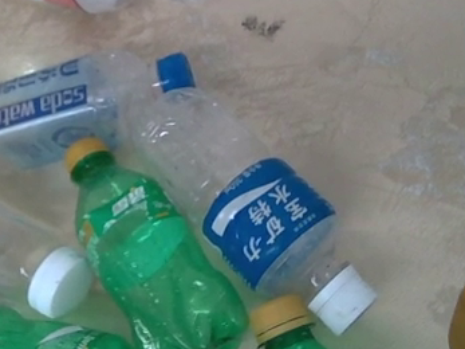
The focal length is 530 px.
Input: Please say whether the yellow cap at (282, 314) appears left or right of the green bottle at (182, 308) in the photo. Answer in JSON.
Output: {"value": "right"}
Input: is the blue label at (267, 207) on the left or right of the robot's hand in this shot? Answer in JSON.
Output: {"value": "right"}
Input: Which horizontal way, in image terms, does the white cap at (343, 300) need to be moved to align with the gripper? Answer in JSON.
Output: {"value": "left"}
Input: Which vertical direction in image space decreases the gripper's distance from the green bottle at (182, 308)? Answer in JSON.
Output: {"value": "down"}
